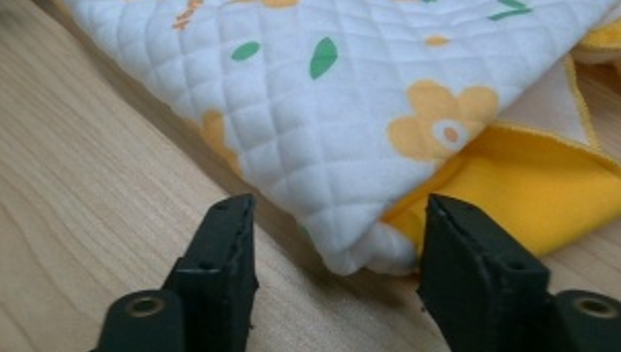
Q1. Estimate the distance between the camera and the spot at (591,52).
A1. 5.7 in

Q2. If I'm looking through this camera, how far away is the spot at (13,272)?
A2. 4.6 in

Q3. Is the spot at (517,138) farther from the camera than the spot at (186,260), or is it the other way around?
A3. the spot at (517,138)

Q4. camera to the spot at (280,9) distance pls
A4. 4.9 in

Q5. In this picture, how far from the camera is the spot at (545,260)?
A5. 5.0 in

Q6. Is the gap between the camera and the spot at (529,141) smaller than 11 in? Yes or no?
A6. yes

